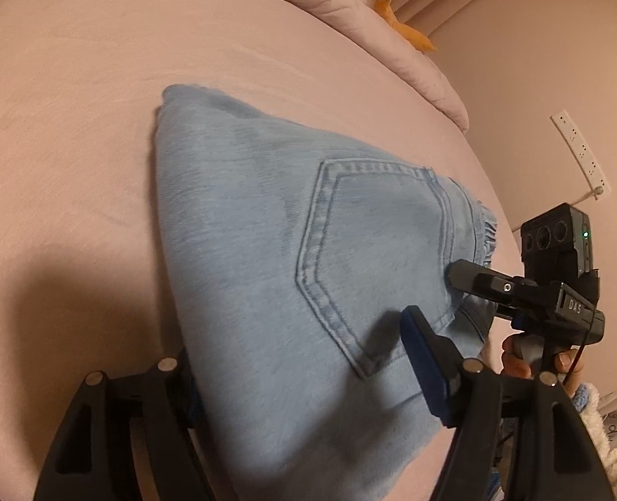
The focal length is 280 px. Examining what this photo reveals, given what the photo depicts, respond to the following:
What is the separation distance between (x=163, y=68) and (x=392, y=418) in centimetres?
23.6

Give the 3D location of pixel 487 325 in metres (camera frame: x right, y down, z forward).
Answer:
(0.127, 0.056, 0.164)

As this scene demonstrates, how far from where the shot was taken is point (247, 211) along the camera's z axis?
0.099 metres

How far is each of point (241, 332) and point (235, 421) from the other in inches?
1.19

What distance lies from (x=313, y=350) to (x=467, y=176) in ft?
1.788

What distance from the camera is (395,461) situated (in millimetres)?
95

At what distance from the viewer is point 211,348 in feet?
0.264

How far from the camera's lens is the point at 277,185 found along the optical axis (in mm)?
107

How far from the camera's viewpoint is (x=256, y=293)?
9.3 cm

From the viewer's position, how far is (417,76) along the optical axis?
530 mm

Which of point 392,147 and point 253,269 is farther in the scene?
point 392,147

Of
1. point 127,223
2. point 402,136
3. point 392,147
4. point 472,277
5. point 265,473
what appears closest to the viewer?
point 265,473

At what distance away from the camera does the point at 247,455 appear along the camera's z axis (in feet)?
0.236

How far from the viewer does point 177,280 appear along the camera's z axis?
0.287 feet

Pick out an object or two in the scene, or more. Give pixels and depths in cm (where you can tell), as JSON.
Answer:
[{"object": "pink bed", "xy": [54, 147]}, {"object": "rolled pink duvet", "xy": [370, 30], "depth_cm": 41.0}, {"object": "orange beak", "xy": [397, 25]}, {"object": "power strip", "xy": [580, 154]}]

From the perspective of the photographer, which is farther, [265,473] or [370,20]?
[370,20]

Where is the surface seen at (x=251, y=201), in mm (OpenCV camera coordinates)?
(-22, -18, 101)

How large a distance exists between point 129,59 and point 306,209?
6.12 inches
